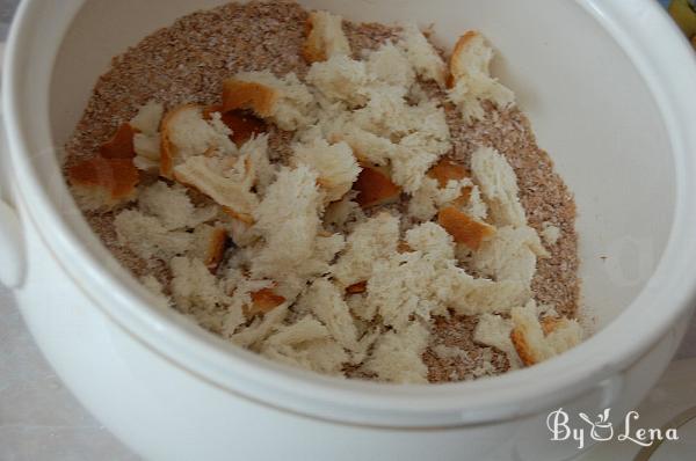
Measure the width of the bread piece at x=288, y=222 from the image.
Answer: 2.8 cm.
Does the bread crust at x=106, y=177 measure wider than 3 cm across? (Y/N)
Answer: N.
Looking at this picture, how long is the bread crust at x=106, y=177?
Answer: 2.8 cm.
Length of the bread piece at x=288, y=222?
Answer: 5.0 cm.
